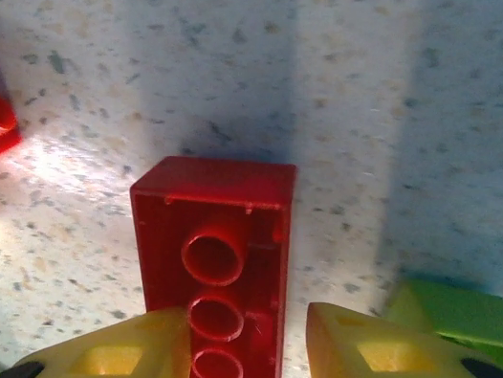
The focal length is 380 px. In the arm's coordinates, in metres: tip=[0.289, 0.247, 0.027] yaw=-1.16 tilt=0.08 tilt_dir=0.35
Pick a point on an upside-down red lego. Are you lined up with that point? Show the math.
Upside-down red lego: pixel (224, 255)
Where the gripper would land: (248, 321)
Gap right in the picture ≈ -0.006 m
Gap up in the picture ≈ 0.022 m
Picture right, in the arm's axes = (cos(yaw), sin(yaw)) = (cos(-1.16), sin(-1.16)) = (0.399, -0.917)
Picture up, in the arm's axes = (-sin(yaw), cos(yaw)) = (0.917, 0.399)
Move = gap right · picture right + gap up · picture up = -0.006 · (0.399, -0.917) + 0.022 · (0.917, 0.399) = (0.018, 0.014) m
New position = tip + move = (0.289, 0.247) + (0.018, 0.014) = (0.307, 0.261) m
Length of the move = √(0.018² + 0.014²) = 0.023 m
Lined up (within 0.02 m)? 0.023 ≥ 0.02, so no
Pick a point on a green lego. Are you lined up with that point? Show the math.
Green lego: pixel (462, 317)
Where the gripper would land: (248, 321)
Gap right in the picture ≈ 0.052 m
Gap up in the picture ≈ 0.001 m
Picture right, in the arm's axes = (cos(yaw), sin(yaw)) = (cos(-1.16), sin(-1.16)) = (0.399, -0.917)
Picture up, in the arm's axes = (-sin(yaw), cos(yaw)) = (0.917, 0.399)
Move = gap right · picture right + gap up · picture up = 0.052 · (0.399, -0.917) + 0.001 · (0.917, 0.399) = (0.022, -0.047) m
New position = tip + move = (0.289, 0.247) + (0.022, -0.047) = (0.311, 0.200) m
Length of the move = √(0.022² + (-0.047)²) = 0.052 m
Lined up (within 0.02 m)? 0.052 ≥ 0.02, so no
